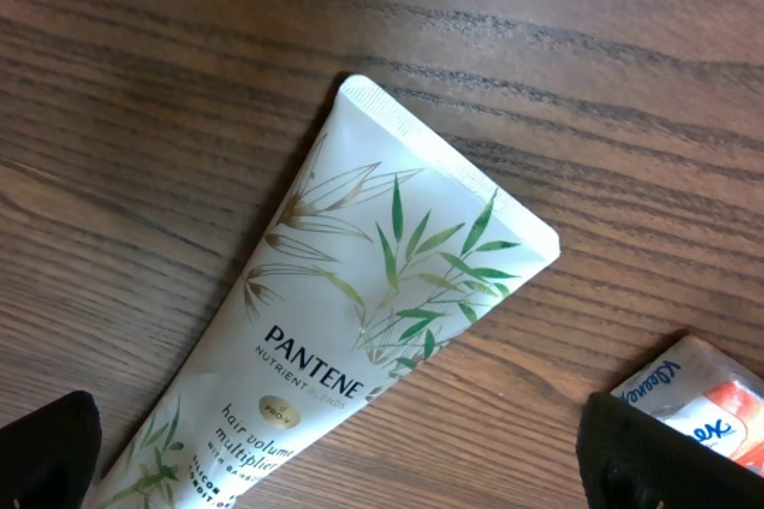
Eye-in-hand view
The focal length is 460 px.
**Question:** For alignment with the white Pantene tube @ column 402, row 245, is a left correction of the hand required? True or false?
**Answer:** False.

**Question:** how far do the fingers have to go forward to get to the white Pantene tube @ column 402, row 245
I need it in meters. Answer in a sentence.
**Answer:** Counting only the direction the gripper points, the white Pantene tube @ column 402, row 245 is ahead of the jaw tips by 0.043m.

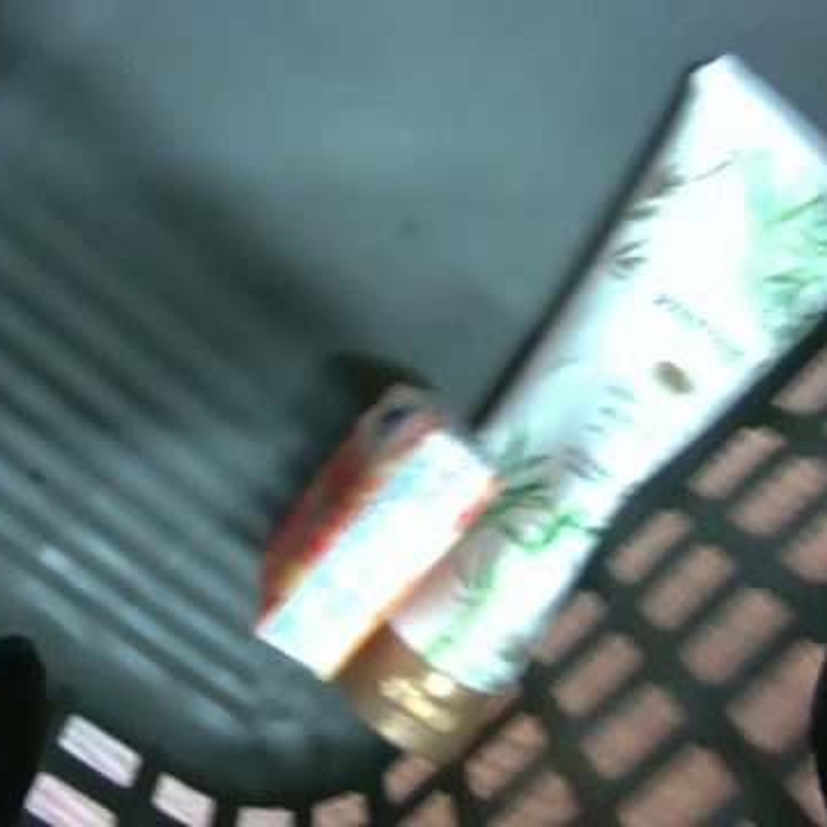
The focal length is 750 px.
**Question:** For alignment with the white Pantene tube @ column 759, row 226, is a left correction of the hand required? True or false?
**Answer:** False.

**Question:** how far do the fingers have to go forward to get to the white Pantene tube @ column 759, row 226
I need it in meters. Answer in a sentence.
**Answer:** Counting only the direction the gripper points, the white Pantene tube @ column 759, row 226 is ahead of the jaw tips by 0.143m.

